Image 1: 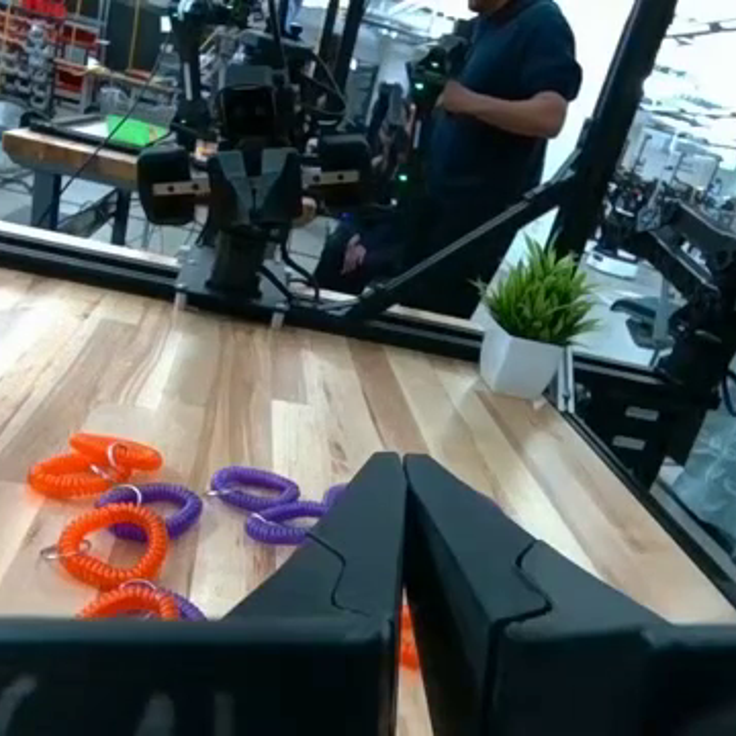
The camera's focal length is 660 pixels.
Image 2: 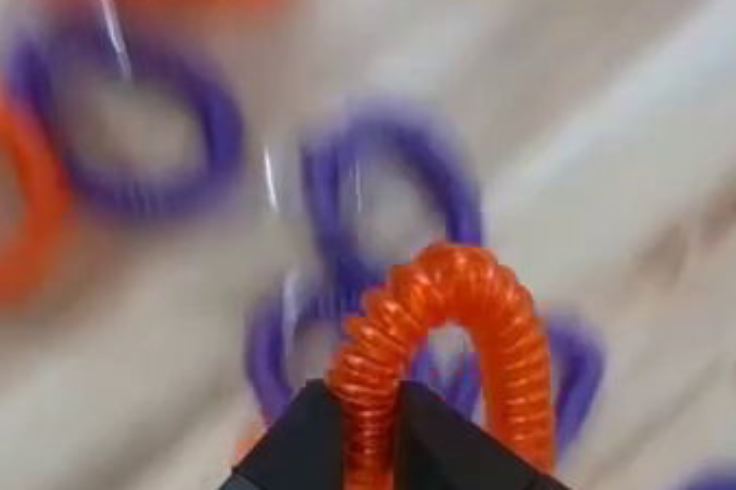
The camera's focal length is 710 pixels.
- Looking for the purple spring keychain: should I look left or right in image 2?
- Left.
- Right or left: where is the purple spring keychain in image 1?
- Left.
